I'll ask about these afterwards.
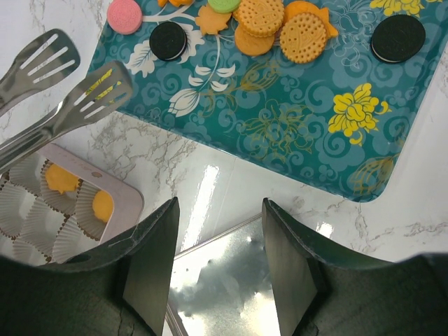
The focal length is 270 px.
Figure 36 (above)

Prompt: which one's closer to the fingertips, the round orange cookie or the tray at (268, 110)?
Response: The tray

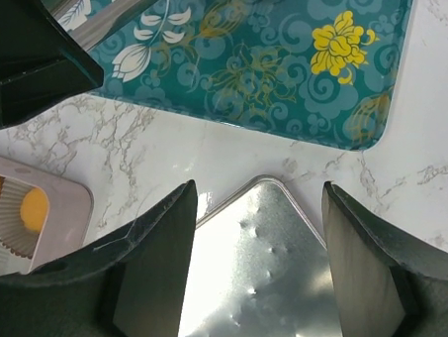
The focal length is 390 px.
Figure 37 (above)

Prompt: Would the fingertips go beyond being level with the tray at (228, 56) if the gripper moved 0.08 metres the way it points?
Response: No

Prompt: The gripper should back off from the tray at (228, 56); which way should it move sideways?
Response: Right

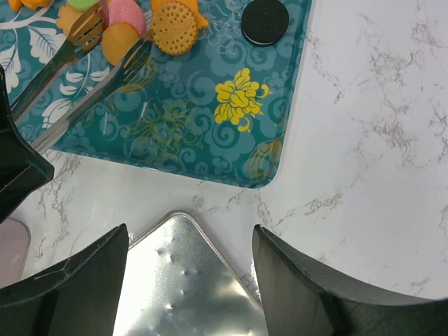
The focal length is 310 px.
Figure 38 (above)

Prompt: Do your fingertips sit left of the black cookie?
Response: Yes

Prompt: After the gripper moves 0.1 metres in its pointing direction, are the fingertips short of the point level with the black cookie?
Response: Yes

